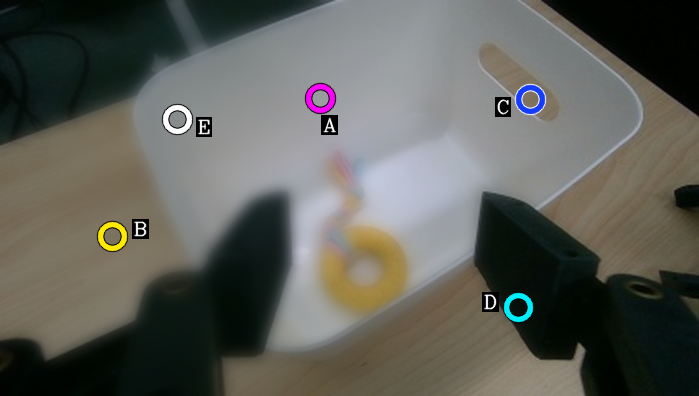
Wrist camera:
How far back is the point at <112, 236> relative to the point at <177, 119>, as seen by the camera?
Approximately 8.5cm
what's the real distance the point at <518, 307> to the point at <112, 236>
Approximately 33.3cm
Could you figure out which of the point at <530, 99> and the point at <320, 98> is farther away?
The point at <530, 99>
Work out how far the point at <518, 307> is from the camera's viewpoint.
Approximately 8.2cm
